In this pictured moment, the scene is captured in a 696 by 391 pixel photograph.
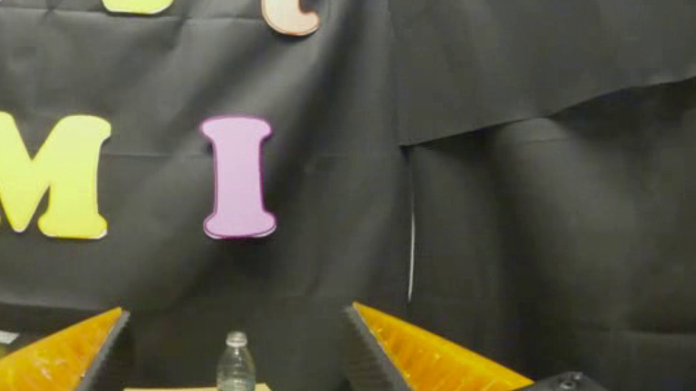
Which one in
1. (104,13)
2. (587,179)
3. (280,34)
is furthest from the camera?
(280,34)

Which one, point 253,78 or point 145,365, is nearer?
point 145,365

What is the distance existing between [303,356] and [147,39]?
99.1 cm

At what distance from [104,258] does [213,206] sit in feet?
0.929

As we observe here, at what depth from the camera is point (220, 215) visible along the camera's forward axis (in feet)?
3.055

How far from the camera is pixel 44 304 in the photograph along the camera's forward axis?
0.698 metres

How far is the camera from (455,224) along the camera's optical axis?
1.000 m

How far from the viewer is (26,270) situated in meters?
0.685

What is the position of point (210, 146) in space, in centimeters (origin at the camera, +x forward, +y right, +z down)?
(95.1, -32.3, -13.0)

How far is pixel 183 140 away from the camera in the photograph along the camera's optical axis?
924 mm

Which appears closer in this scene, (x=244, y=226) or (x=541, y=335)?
(x=541, y=335)

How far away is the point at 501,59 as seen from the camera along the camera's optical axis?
858 millimetres

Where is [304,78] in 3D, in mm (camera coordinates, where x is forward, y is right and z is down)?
(1065, -106, -346)

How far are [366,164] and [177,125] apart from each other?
0.507 meters

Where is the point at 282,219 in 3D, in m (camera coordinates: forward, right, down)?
(1.021, -0.158, 0.067)

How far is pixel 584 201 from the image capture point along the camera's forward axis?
68.7cm

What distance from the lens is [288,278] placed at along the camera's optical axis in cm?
100.9

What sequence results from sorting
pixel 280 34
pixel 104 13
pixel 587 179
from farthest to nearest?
pixel 280 34
pixel 104 13
pixel 587 179

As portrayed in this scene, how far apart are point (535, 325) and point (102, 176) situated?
39.07 inches

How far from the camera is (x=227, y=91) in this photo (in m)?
0.988

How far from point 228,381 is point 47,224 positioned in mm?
535

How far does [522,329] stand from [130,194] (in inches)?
35.92

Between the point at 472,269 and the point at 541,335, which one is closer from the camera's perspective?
the point at 541,335
